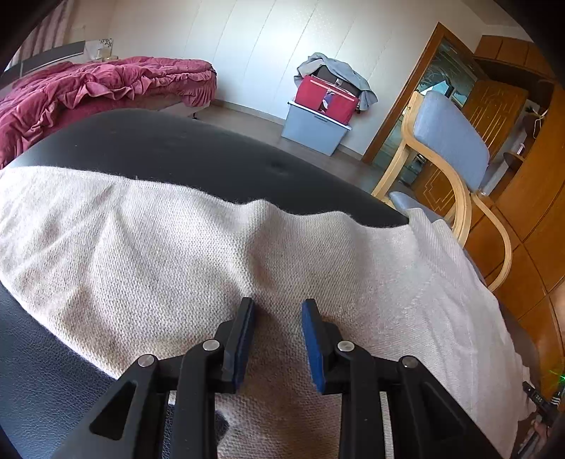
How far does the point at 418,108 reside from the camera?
1.547 ft

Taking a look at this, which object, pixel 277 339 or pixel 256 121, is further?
pixel 256 121

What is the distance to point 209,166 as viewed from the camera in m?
0.202

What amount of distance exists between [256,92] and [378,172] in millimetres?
1625

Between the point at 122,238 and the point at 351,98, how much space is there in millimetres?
1902

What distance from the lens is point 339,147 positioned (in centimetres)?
214.9

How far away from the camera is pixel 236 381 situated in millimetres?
64

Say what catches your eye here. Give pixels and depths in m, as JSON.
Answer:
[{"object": "black table", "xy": [198, 155], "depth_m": 0.209}, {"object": "cream knit sweater", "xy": [148, 254], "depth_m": 0.113}]

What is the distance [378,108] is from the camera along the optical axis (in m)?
1.751

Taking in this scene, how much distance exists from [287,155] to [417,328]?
9.92 inches

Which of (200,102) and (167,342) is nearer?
(167,342)

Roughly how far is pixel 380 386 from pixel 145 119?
38.1cm

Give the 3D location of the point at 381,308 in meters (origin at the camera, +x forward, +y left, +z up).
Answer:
(0.150, -0.079, -0.047)

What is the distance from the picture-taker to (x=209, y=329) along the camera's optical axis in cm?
10.0

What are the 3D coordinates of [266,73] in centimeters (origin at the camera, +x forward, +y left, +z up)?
(167.5, 12.6, 175.9)

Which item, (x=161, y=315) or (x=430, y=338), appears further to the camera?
(x=430, y=338)

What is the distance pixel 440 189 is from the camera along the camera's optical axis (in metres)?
1.848

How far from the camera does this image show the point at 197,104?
47.94 inches
